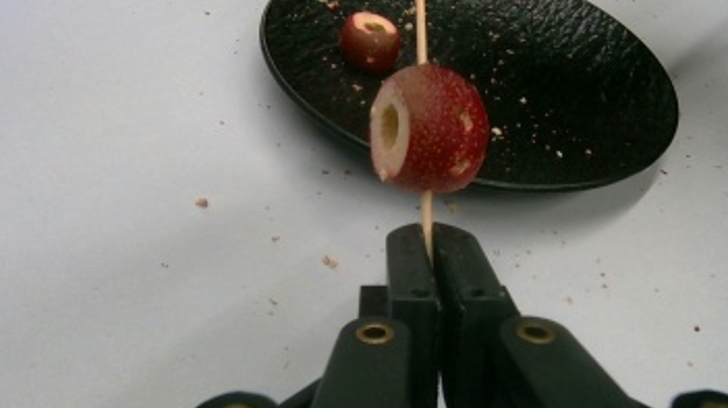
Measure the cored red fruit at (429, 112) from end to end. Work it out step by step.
Physical span ≈ 2.3 cm
Opposite edges: (429, 65), (429, 189)
Span in pixels = 189 - 65 = 124 px
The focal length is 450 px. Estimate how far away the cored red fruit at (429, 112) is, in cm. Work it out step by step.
Distance from the camera = focal length * physical span / span in pixels = 450 * 2.3 / 124 = 8.3 cm
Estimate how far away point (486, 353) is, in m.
0.074
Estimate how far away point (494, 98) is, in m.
0.223
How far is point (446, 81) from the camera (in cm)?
8.3
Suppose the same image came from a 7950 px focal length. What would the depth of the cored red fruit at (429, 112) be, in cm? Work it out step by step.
Distance from the camera = focal length * physical span / span in pixels = 7950 * 2.3 / 124 = 147.5 cm
